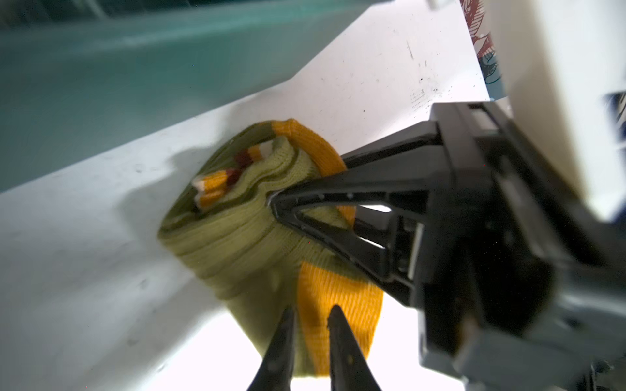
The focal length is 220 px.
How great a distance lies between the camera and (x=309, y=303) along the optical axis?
106 millimetres

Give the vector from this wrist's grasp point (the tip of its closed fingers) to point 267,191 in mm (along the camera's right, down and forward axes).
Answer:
(-20, -50, 9)

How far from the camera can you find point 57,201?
0.09 metres

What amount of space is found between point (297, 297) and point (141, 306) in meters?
0.07

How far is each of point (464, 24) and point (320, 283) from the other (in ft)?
1.56

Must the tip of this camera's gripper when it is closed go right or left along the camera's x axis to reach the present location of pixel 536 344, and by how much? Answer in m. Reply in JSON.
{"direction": "right", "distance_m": 0.049}

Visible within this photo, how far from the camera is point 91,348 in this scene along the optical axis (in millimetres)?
88

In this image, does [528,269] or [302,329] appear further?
[302,329]

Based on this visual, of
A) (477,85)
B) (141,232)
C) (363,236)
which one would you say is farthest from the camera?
(477,85)

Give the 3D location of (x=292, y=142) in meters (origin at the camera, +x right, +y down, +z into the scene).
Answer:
(-0.010, -0.023, 0.111)

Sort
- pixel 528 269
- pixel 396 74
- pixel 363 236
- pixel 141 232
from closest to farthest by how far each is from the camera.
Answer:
pixel 528 269
pixel 141 232
pixel 363 236
pixel 396 74

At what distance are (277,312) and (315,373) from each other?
0.03 meters

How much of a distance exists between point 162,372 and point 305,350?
66 millimetres

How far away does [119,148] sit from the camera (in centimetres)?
9.7

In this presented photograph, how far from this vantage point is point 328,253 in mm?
118

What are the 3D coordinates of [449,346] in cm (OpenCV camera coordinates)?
(4.3, 4.5, 6.8)

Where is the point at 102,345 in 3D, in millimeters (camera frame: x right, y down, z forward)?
(-86, 59, 90)

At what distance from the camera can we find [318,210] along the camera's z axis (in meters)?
0.11

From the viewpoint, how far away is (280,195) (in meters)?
0.10

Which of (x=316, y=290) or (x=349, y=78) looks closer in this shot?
(x=316, y=290)

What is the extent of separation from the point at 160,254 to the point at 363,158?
0.340 feet

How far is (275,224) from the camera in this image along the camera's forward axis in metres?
0.11

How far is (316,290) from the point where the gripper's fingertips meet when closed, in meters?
0.02

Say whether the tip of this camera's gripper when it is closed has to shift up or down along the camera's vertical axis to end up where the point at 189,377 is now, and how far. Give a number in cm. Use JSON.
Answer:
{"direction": "down", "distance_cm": 3.3}

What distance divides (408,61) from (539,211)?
251 millimetres

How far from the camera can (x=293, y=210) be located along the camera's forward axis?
0.344 feet

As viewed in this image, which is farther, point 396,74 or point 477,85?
point 477,85
